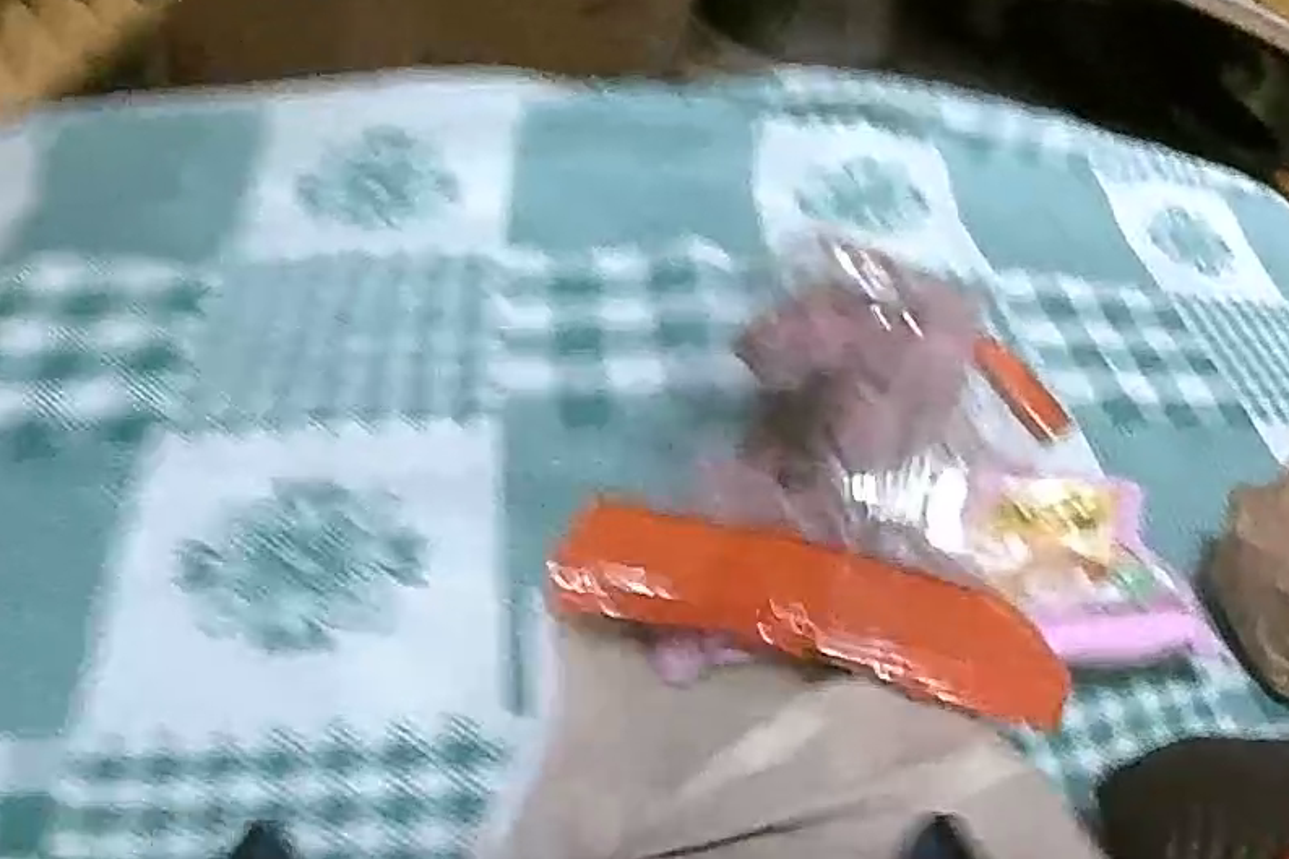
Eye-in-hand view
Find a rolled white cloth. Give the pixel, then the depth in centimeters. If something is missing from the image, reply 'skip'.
skip
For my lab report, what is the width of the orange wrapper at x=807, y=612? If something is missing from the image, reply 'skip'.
1.9cm
